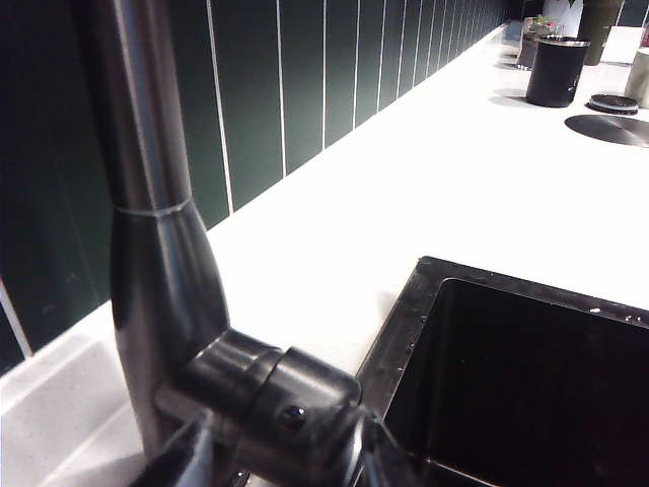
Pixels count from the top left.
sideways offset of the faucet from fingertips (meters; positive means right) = -0.011
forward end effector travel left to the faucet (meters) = 0.038
